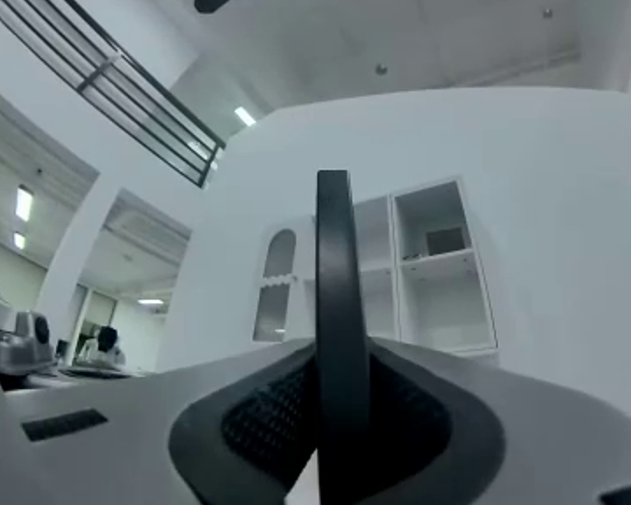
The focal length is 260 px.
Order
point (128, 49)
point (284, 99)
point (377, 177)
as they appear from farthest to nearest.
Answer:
point (284, 99) > point (128, 49) > point (377, 177)

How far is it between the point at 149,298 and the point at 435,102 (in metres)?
5.490

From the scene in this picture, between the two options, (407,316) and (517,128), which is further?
(517,128)

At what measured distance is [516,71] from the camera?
2676 millimetres

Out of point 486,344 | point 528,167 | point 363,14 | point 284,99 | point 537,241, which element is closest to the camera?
point 486,344

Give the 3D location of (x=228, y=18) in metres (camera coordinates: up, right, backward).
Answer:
(3.090, -1.279, -2.691)

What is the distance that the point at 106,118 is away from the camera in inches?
77.11

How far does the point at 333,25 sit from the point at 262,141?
6.470 feet

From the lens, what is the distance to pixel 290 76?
3496 mm

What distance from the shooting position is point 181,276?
7.722 feet

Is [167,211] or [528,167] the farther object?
[167,211]

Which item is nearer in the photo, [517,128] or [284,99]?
[517,128]

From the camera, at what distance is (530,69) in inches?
101.67

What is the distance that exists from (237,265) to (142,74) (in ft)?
8.443

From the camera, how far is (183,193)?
2.643 metres

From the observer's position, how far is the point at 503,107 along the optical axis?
1.165 metres

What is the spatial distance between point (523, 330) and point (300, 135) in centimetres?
214.1

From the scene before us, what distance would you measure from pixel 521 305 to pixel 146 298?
5.727m

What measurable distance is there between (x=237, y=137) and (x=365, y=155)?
2.106 meters

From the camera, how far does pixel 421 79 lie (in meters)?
3.205

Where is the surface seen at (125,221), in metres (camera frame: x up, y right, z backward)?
(0.278, -2.170, -2.711)

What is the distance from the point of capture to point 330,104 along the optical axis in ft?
7.218

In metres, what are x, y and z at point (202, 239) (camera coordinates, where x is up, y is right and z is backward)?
(0.101, -1.049, -2.398)
